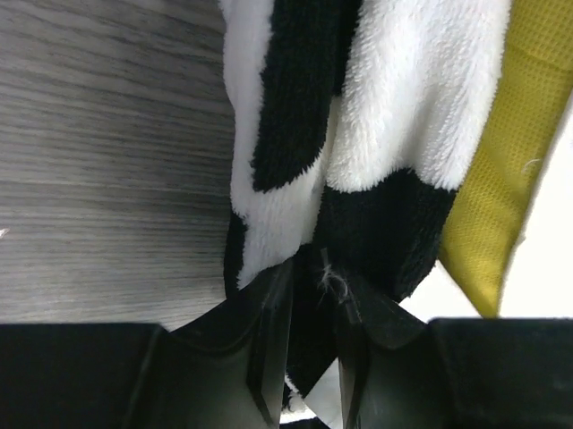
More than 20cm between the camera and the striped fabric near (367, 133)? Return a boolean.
false
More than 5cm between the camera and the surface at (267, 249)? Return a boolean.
true
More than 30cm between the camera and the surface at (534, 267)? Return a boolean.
false
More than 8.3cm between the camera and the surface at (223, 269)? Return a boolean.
true
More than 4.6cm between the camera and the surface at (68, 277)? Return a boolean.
true
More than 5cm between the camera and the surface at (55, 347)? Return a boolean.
false
